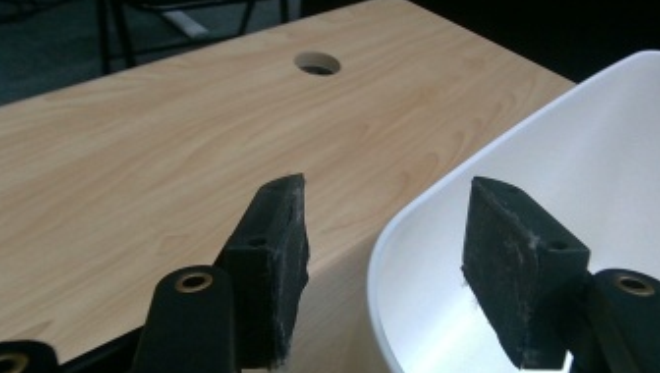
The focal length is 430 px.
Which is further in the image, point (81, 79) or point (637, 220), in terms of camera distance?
point (81, 79)

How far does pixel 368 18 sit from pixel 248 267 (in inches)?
21.34

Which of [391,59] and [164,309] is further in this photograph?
[391,59]

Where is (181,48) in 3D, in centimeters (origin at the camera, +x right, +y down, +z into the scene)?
(-50.5, -47.3, 148.7)

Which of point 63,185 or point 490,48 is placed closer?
point 63,185

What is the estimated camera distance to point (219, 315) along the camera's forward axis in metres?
0.062

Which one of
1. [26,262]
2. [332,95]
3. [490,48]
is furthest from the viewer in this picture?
[490,48]

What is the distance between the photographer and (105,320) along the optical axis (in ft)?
0.750

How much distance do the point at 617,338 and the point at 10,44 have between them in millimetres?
1826

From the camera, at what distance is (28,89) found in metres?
1.291

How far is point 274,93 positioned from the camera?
1.326 feet

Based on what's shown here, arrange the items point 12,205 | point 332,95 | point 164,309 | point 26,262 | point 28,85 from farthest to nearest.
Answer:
point 28,85 → point 332,95 → point 12,205 → point 26,262 → point 164,309

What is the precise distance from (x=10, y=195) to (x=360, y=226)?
0.748 feet

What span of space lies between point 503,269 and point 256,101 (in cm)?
33.7

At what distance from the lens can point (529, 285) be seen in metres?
0.075

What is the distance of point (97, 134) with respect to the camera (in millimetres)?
331

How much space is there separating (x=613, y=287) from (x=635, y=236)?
0.239m

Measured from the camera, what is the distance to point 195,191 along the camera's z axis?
0.993ft

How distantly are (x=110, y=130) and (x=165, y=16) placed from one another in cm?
151.6

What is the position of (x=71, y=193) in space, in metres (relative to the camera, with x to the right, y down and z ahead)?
(-0.170, 0.005, 0.287)

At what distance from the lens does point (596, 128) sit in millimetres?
238

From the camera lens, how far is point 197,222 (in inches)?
11.15

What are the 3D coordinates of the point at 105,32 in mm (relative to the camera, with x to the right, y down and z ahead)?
(-561, -385, 1092)
